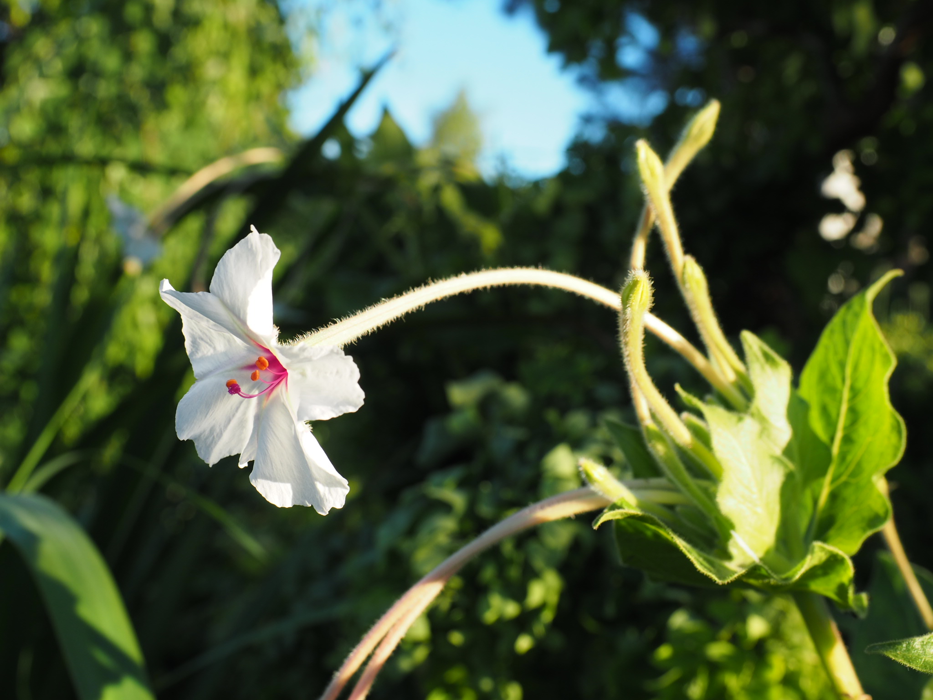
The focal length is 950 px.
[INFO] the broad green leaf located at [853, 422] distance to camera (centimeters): 17.0
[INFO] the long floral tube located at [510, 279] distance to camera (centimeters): 15.5
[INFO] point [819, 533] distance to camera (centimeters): 17.0
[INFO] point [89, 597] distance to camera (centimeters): 22.9
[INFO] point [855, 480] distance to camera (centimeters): 16.7
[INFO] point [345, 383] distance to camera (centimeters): 13.5
